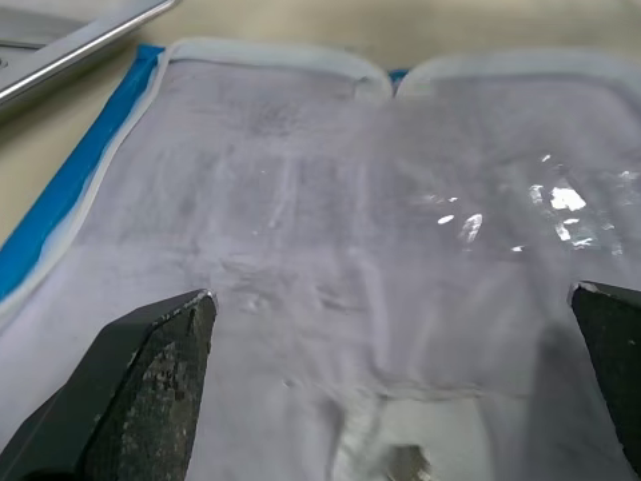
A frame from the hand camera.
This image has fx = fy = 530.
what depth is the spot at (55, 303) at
4.6 inches.
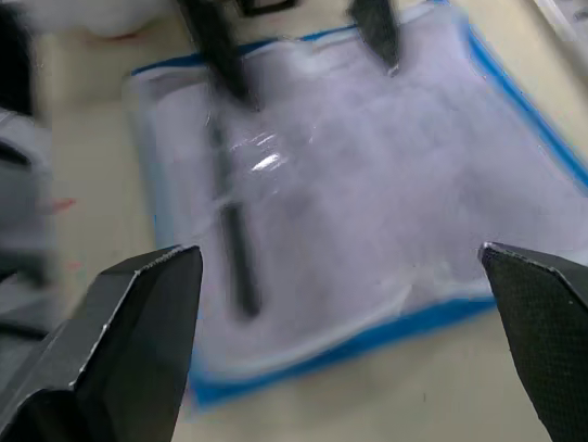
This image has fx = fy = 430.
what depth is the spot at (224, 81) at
7.2 inches.
